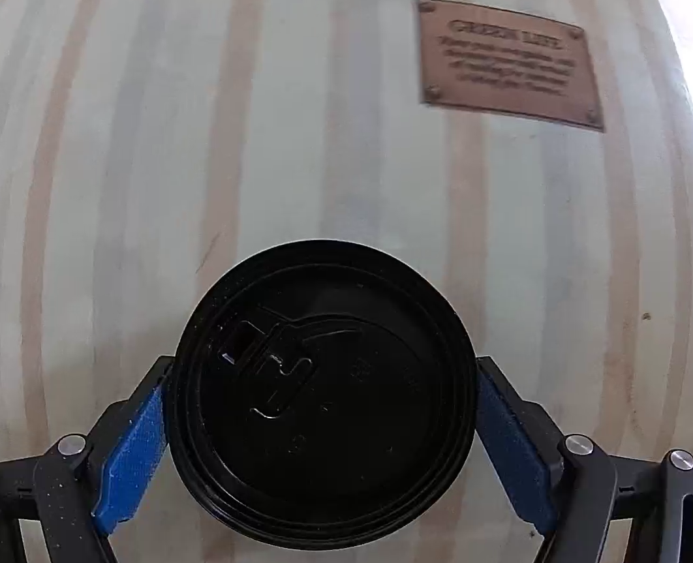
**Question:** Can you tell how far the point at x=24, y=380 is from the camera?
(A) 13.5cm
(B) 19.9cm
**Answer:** A

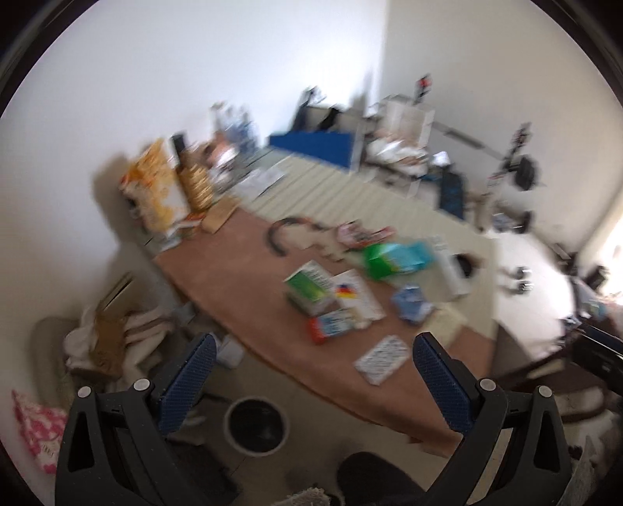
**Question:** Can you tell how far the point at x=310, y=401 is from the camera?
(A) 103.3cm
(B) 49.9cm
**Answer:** A

